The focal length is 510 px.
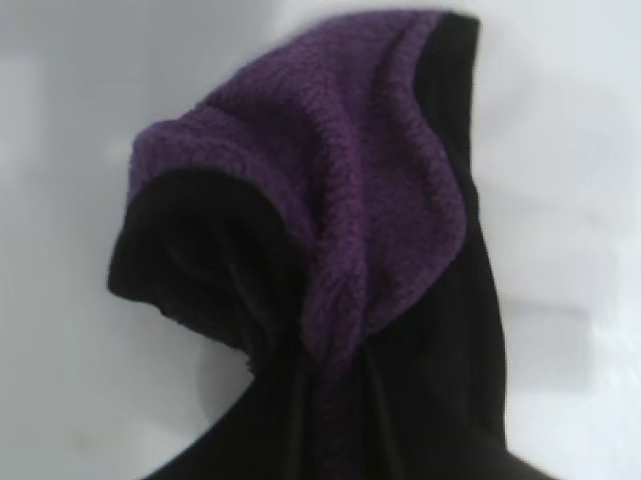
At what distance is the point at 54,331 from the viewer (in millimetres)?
135

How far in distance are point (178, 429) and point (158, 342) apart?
23mm

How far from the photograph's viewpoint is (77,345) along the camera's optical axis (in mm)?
136

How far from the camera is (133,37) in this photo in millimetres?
123

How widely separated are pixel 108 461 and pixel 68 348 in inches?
1.27

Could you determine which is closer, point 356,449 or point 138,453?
point 356,449

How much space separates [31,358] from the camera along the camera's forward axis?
0.446 ft

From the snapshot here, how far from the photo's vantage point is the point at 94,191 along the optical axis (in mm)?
131

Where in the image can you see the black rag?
(330, 270)

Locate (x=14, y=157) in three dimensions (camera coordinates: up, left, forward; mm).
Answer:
(18, 76, 128)

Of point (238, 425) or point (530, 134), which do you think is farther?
point (530, 134)

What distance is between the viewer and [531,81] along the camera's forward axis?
121 millimetres

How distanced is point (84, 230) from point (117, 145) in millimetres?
24

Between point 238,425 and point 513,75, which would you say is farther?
point 513,75

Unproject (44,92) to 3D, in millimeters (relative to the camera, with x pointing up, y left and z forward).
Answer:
(33, 68, 126)

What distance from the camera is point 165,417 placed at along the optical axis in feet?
0.447

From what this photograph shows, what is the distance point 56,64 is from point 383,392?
0.353ft

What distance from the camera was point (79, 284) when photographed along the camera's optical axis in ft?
0.441
